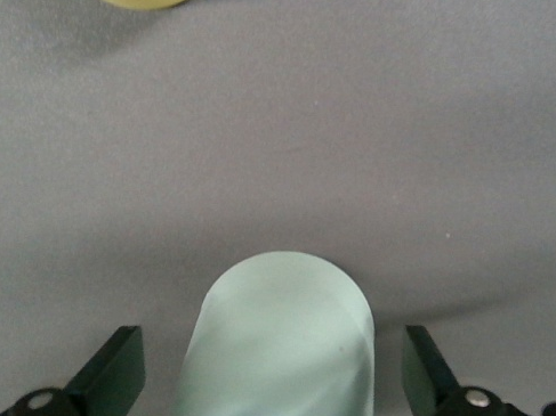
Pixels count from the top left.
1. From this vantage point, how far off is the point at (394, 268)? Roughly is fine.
7 inches.
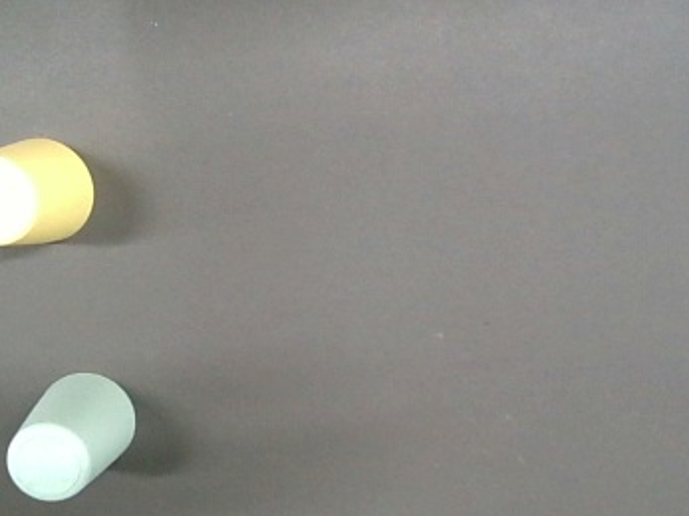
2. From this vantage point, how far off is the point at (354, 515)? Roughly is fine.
24 inches.
